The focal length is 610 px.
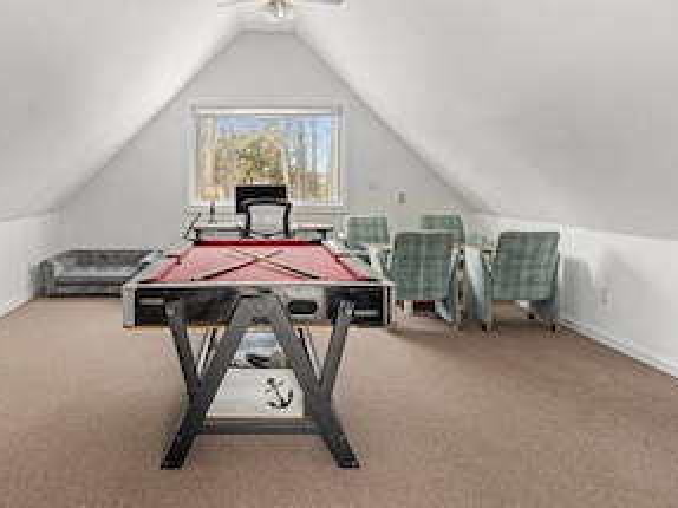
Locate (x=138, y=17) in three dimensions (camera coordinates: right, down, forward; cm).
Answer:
(-139, -162, 394)

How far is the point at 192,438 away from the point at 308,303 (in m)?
0.77

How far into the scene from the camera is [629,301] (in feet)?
15.4

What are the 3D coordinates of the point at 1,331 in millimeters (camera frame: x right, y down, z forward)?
(-2762, 630, 4673)

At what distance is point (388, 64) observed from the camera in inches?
205

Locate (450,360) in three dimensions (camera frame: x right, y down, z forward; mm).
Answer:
(718, 714, 4413)

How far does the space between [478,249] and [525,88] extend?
6.55ft

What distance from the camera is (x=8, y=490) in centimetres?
231

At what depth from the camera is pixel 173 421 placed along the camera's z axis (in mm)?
3095

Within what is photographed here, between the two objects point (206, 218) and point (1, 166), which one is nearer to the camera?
point (1, 166)

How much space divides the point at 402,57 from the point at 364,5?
1.69ft

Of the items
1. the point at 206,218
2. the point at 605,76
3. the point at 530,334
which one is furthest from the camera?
the point at 206,218

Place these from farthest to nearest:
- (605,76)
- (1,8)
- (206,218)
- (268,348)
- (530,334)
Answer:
(206,218)
(530,334)
(268,348)
(605,76)
(1,8)

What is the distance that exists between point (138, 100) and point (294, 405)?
365cm

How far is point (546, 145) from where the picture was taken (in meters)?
4.24

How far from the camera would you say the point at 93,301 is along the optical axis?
19.8ft

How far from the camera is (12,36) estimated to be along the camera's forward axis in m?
2.80

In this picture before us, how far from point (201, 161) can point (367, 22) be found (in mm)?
3252

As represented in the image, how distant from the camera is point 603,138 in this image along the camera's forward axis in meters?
3.68

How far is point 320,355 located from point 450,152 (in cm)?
259

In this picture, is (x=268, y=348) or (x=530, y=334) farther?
(x=530, y=334)

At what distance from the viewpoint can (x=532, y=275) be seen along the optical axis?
5.37m

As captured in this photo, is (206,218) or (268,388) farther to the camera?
(206,218)
